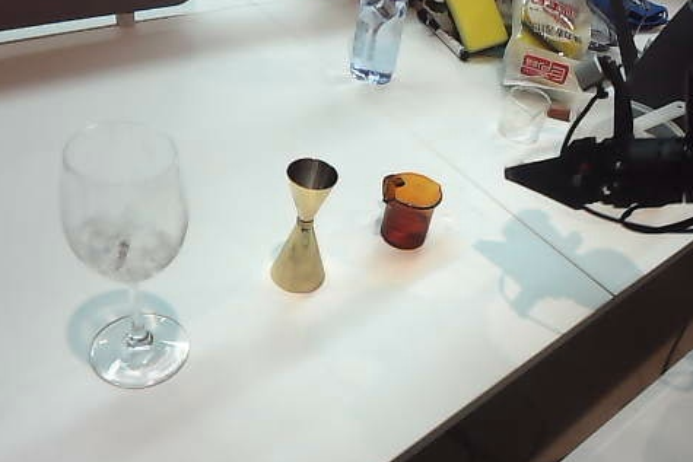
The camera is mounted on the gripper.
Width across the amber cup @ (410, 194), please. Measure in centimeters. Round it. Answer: 5cm
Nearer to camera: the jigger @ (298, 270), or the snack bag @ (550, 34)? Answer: The jigger
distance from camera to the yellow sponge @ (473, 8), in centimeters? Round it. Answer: 103cm
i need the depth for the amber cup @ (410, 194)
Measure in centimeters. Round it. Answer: 68cm
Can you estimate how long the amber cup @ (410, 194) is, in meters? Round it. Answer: 0.08m
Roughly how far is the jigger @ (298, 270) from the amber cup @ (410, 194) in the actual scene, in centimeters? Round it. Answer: 14cm
